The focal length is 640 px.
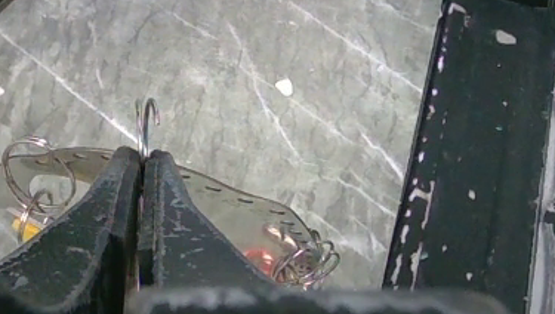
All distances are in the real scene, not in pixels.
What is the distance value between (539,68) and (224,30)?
17.6 cm

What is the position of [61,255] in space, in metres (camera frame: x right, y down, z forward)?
(-0.029, 0.013, 0.083)

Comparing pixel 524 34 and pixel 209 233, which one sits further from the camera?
pixel 524 34

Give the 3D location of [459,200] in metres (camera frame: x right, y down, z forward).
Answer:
(0.089, 0.021, 0.341)

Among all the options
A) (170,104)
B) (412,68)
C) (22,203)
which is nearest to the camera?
(22,203)

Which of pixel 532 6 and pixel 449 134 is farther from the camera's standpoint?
pixel 532 6

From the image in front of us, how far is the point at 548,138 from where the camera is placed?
0.36 metres

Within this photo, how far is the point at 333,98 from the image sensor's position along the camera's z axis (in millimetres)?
359

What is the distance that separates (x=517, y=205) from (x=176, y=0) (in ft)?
0.70

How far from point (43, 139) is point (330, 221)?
0.16m

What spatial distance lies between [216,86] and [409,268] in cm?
13.5

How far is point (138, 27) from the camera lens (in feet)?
1.20

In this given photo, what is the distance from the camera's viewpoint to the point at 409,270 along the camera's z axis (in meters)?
0.32

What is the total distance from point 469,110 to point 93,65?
208mm

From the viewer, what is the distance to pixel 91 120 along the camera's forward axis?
13.29 inches

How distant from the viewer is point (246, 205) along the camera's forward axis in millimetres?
329

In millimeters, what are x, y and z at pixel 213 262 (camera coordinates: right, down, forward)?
(-8, 13, 84)

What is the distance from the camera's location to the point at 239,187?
33.2 cm

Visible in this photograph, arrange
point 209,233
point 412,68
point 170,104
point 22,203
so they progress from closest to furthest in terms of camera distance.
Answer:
point 209,233, point 22,203, point 170,104, point 412,68

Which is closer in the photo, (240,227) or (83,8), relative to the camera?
(240,227)

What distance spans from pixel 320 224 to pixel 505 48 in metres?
0.15

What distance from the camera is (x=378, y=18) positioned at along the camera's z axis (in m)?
0.38

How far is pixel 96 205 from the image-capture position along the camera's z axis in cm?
10.3
